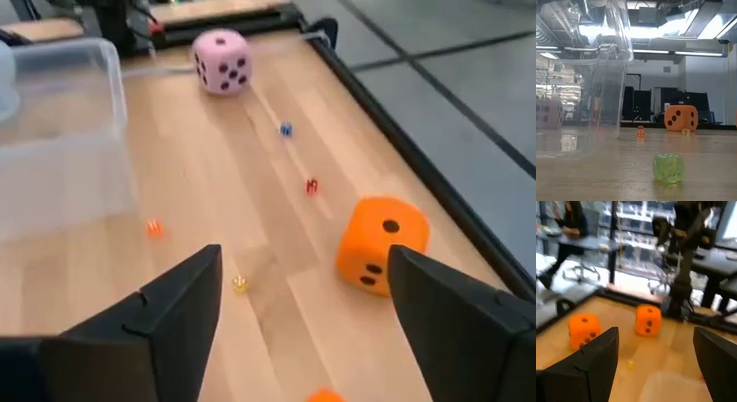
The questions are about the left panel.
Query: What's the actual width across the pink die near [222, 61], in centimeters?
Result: Looks like 9.3 centimeters.
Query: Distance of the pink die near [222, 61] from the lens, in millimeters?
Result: Estimated at 570 millimeters.
